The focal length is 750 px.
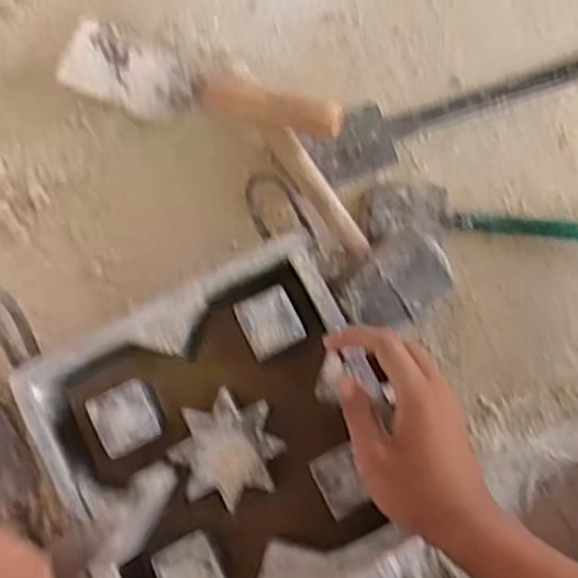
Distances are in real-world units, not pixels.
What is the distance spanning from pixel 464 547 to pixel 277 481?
0.583ft

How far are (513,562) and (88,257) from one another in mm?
453

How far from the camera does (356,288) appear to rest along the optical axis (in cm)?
59.7

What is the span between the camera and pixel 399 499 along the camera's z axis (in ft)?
1.51

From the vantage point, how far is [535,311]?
2.155 feet

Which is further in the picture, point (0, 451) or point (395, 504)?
point (0, 451)

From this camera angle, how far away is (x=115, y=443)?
525 millimetres

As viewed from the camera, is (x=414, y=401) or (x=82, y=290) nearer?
(x=414, y=401)

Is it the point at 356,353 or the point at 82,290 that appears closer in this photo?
the point at 356,353

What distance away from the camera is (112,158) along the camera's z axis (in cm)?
70.5

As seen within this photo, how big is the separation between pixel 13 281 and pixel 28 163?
0.11 m

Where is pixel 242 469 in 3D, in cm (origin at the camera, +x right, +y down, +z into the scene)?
(-3.1, 12.2, 51.7)

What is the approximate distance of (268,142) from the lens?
69.1 centimetres

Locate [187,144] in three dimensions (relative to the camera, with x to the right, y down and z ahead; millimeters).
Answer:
(-94, -135, 700)

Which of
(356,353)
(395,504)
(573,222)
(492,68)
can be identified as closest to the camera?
(395,504)

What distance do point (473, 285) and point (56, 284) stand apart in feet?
1.23

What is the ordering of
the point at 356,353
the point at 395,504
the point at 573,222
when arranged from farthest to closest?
the point at 573,222
the point at 356,353
the point at 395,504

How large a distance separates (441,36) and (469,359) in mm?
317

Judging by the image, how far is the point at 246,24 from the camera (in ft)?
2.40

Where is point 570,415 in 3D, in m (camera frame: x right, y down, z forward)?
(0.243, 0.109, 0.637)

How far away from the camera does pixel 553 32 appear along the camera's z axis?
713 mm

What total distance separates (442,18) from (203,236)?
1.048ft

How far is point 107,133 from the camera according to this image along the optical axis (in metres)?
0.71
